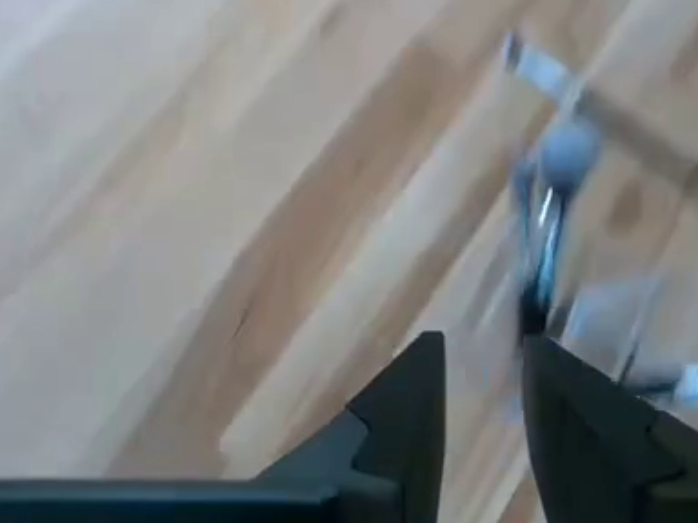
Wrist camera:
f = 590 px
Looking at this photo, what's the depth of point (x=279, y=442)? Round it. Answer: Depth: 0.28 m.
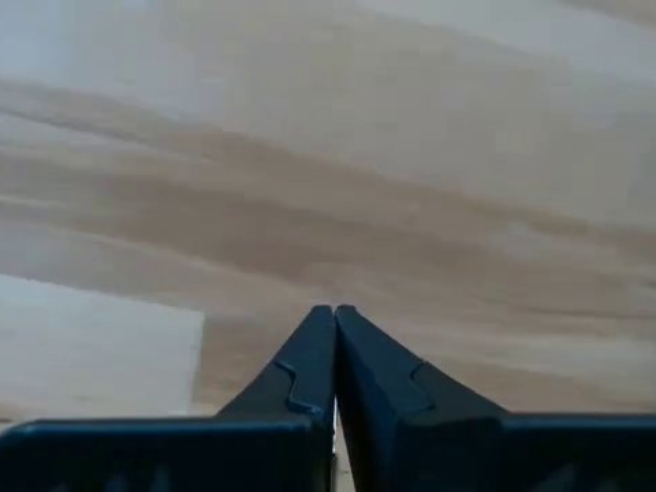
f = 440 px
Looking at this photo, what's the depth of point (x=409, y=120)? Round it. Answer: Depth: 0.12 m.
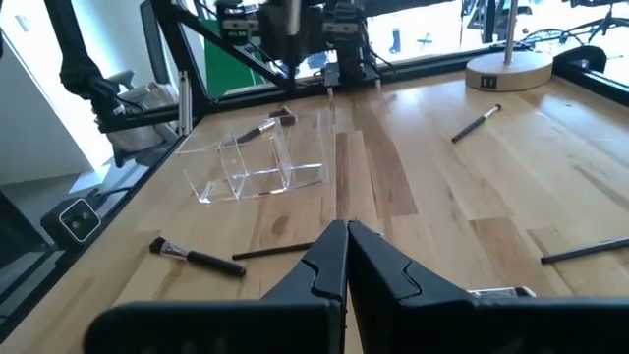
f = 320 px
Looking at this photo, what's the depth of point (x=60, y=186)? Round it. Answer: Depth: 2.49 m.
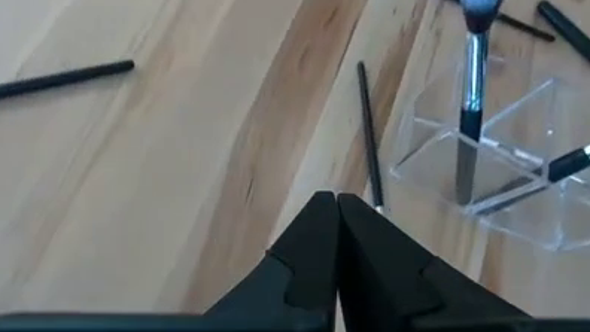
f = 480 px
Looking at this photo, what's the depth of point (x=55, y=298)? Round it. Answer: Depth: 0.26 m.
